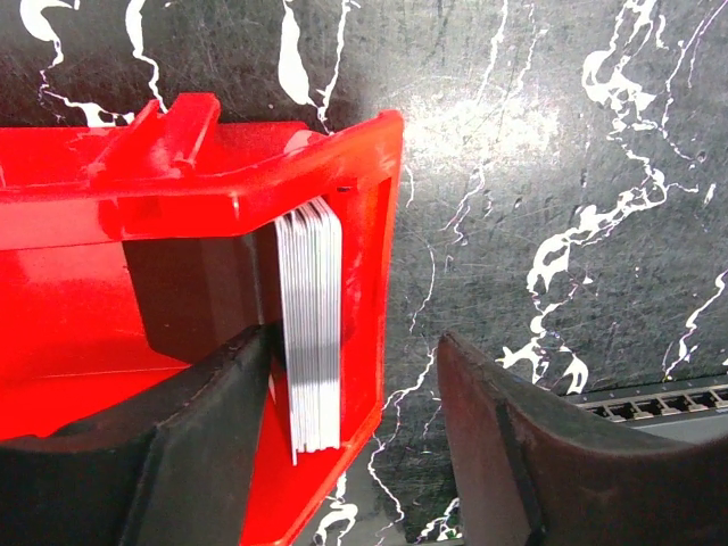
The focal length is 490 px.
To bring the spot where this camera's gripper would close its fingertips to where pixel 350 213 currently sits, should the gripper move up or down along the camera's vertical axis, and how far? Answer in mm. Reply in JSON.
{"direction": "up", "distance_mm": 33}

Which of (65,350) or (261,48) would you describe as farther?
(65,350)

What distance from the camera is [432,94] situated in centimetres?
15.8

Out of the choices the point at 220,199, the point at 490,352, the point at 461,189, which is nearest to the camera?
the point at 220,199

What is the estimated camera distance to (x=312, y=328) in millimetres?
127

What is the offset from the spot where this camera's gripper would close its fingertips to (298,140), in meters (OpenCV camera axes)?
(-0.014, -0.056, -0.013)

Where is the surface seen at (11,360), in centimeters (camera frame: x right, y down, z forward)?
(-13.5, 3.3, 18.5)

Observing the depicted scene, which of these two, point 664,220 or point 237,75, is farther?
point 664,220

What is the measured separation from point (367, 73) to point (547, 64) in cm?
5.8

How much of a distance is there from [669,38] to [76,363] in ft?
0.793

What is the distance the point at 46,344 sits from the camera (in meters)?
0.184

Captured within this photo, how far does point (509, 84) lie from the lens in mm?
160

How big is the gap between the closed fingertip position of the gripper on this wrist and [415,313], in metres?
0.062

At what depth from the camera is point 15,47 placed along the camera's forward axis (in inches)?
5.29

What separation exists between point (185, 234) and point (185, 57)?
3.19 inches

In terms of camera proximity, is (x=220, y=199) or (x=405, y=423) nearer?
(x=220, y=199)

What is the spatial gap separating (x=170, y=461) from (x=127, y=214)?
41 mm

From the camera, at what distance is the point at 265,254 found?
11.9 centimetres

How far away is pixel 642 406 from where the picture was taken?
0.806ft

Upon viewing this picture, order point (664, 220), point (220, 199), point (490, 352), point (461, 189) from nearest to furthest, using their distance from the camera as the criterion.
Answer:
point (220, 199) → point (461, 189) → point (664, 220) → point (490, 352)

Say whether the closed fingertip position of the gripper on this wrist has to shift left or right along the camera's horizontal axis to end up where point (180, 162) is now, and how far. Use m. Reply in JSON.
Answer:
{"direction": "left", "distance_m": 0.032}

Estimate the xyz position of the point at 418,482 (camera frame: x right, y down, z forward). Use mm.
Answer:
(30, 117, 272)

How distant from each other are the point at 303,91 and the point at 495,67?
0.061 m

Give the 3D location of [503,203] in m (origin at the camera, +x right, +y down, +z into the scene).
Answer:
(0.052, -0.026, 0.183)

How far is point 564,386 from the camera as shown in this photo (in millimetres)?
245

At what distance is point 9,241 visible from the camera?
3.22 inches

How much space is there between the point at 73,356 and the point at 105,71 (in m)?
0.110
